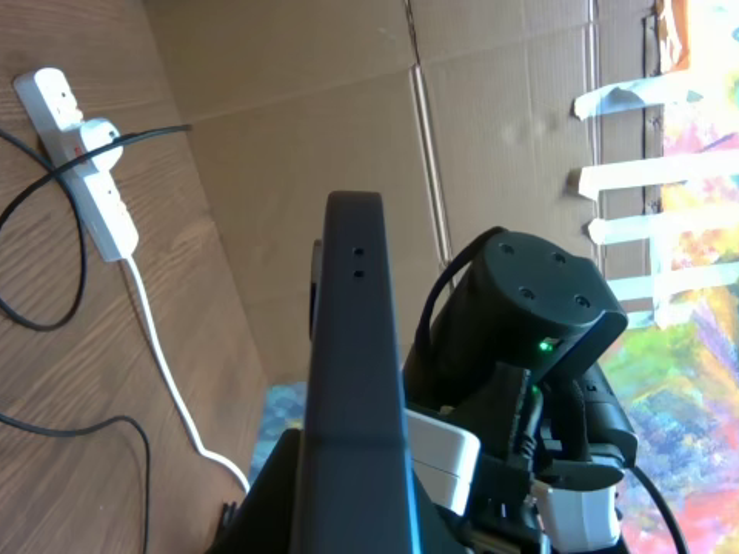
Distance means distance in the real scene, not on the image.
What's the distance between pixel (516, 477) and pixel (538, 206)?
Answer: 0.940 meters
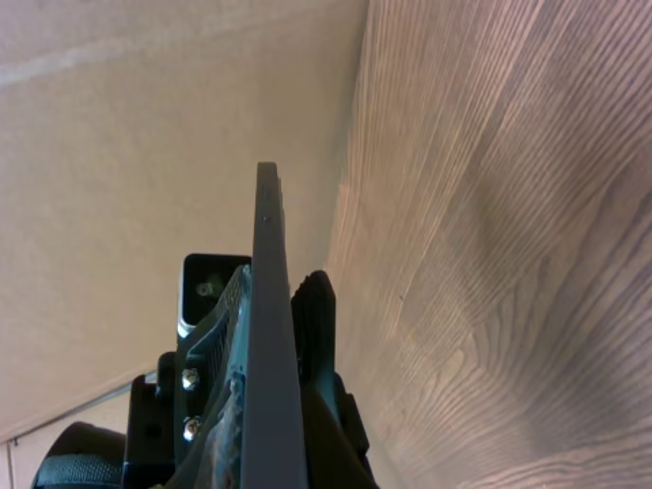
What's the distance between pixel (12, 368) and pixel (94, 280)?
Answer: 0.185 meters
